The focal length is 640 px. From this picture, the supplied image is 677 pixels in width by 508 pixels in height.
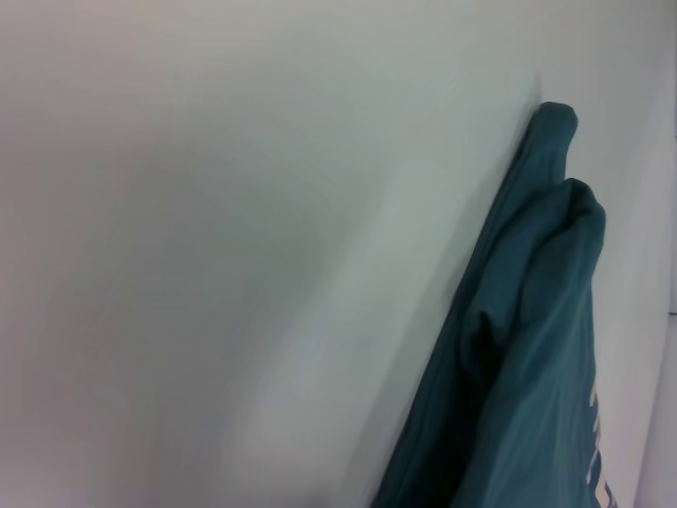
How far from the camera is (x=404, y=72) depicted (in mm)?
193

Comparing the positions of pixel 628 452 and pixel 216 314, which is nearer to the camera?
pixel 216 314

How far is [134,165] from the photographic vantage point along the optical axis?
0.355 ft

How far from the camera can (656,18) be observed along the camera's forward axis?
676 millimetres

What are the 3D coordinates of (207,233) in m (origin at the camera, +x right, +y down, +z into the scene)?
(-0.024, -0.005, 0.125)

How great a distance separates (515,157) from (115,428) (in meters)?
0.238

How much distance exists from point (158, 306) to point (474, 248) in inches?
6.74

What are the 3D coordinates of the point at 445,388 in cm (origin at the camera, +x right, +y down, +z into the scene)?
(4.1, 4.7, 23.1)

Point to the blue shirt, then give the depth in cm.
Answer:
[530,350], 22.9 cm

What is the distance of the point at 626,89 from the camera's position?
1.818 ft

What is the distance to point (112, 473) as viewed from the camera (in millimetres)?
110

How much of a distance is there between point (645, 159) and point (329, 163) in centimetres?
64.3

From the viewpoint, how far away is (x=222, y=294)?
0.130 meters

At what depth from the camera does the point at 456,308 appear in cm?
24.2

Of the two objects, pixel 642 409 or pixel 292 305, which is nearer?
pixel 292 305

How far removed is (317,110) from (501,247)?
13.5 centimetres

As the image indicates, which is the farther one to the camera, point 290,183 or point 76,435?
point 290,183

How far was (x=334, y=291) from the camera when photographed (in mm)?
168
